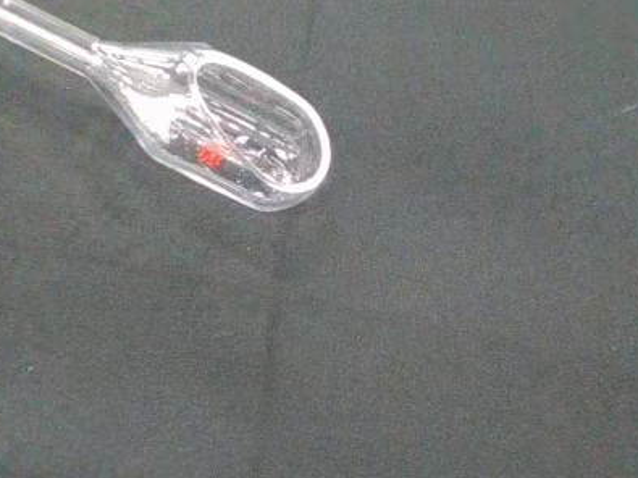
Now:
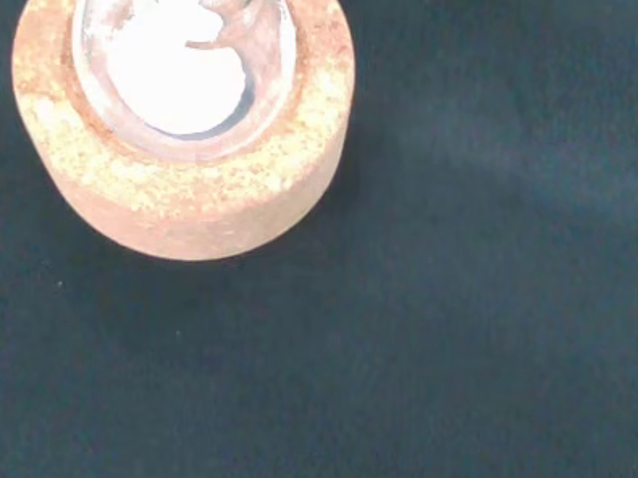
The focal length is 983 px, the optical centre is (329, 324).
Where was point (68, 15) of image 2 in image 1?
out of view
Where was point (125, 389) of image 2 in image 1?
out of view
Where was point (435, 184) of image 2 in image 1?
out of view
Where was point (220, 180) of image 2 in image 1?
out of view
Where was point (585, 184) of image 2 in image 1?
out of view
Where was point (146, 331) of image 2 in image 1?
out of view
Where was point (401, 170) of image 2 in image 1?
out of view
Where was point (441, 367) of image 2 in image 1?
out of view
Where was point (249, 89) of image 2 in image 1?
out of view
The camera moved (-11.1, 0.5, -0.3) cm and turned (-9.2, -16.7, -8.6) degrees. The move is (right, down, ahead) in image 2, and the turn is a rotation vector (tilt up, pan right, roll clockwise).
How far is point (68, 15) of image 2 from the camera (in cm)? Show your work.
In image 1: out of view, so can't triangulate
Depth ≈ 22.9 cm
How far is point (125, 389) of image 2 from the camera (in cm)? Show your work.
In image 1: out of view, so can't triangulate
Depth ≈ 23.8 cm
